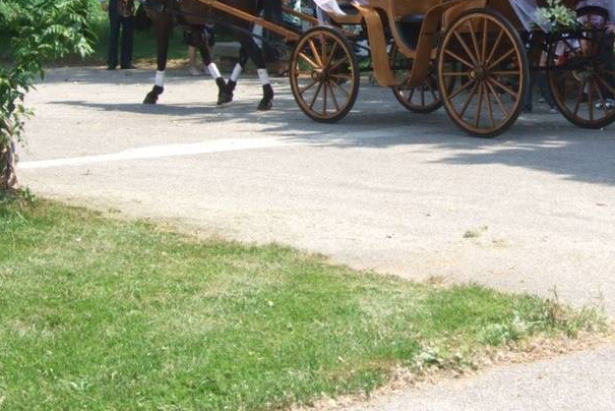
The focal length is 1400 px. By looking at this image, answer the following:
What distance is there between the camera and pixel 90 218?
9.41 metres

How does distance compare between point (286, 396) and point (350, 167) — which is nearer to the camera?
point (286, 396)

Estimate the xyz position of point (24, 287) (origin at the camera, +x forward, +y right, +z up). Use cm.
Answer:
(739, -148, -43)

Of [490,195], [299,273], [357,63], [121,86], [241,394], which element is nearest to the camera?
[241,394]

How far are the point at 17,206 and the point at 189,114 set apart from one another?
743 cm

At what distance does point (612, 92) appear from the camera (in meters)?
14.3

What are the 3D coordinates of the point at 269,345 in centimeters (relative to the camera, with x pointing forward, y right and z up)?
(635, -17, -63)

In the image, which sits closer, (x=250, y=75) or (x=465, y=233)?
(x=465, y=233)

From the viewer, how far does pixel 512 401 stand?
5.73 meters

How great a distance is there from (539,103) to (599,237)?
8.75 m

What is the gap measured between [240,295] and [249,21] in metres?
10.5

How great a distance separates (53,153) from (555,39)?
5082 millimetres

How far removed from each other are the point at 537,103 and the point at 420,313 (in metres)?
11.0

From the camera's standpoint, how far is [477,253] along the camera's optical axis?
8.40 meters

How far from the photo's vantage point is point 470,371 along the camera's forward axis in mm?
6131

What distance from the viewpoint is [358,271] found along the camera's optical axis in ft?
25.9

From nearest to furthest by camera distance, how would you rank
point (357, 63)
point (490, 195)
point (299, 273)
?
1. point (299, 273)
2. point (490, 195)
3. point (357, 63)

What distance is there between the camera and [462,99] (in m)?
16.3

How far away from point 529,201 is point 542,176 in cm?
119

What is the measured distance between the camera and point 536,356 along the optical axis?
6305mm

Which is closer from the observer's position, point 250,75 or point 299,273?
point 299,273

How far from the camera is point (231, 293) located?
286 inches

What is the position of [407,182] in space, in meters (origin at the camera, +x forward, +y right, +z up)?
(11.14, 0.80, 0.18)
